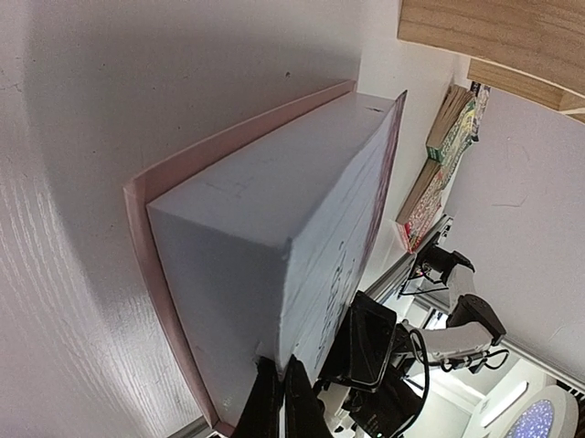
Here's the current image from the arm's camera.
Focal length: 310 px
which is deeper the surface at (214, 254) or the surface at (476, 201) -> the surface at (476, 201)
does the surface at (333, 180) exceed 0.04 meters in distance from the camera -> yes
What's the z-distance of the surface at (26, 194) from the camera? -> around 0.097 meters
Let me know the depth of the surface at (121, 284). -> around 0.152 meters
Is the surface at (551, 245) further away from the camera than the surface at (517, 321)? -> no
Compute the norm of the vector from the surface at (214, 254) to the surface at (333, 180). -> around 0.043 meters
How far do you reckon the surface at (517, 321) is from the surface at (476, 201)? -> around 0.462 meters
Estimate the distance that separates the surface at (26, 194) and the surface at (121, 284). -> around 0.074 meters
